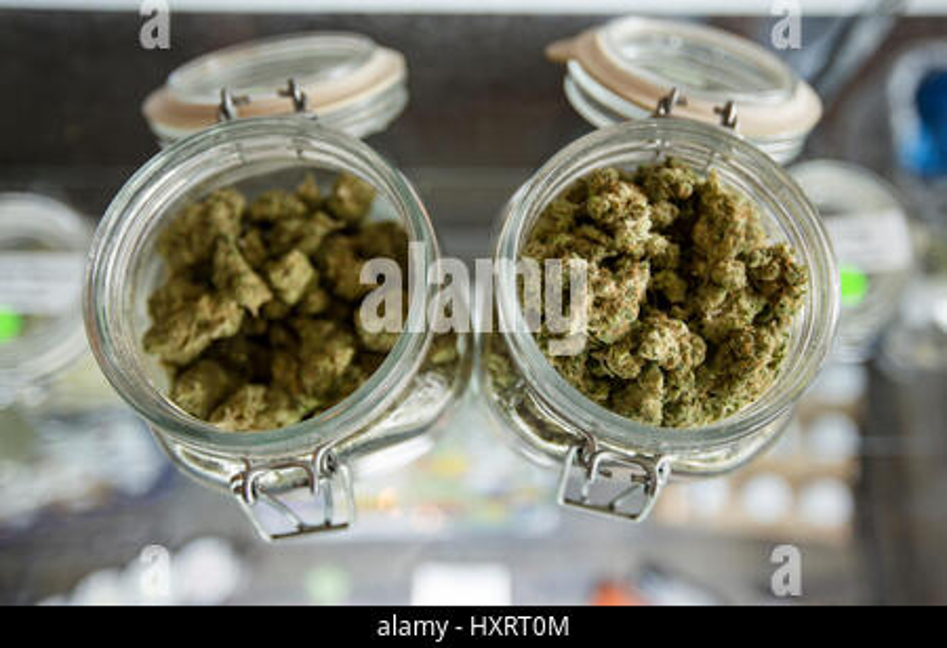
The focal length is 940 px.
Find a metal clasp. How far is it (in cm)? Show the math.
Position in the image: (291, 484)
Edges: (238, 499), (352, 493)
Size in the image = √((352 - 238)² + (499 - 493)²) = 114 px
Real size ≈ 3.4 cm
Distance = focal length · real size / size in the image = 940 · 3.4 / 114 = 28.0 cm
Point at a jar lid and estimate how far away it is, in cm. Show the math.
Position in the image: (693, 70)
Edges: (548, 49), (821, 108)
Size in the image = √((821 - 548)² + (108 - 49)²) = 279 px
Real size ≈ 9.2 cm
Distance = focal length · real size / size in the image = 940 · 9.2 / 279 = 31.0 cm
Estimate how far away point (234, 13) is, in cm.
38.8
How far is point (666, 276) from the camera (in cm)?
25.7
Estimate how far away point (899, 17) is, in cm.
42.6
